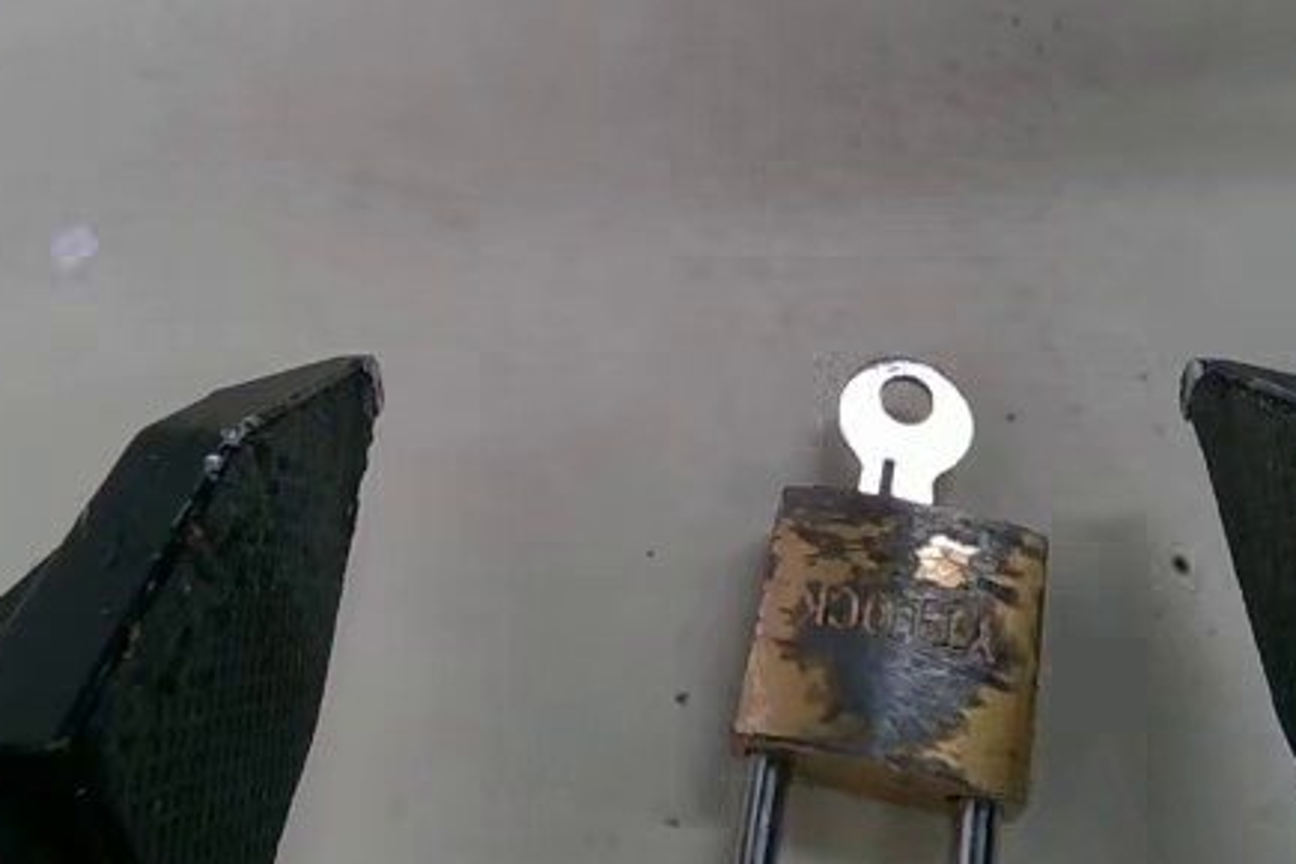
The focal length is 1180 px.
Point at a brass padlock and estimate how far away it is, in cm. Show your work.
Position in the image: (892, 668)
Endpoints: (747, 680), (1032, 705)
Size in the image = sqrt((1032 - 747)^2 + (705 - 680)^2) = 286 px
Real size: about 2.3 cm
Distance from the camera = focal length * real size / size in the image = 1180 * 2.3 / 286 = 9.5 cm
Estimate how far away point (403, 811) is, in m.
0.102
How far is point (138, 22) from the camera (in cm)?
15.4
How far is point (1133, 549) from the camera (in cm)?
11.0
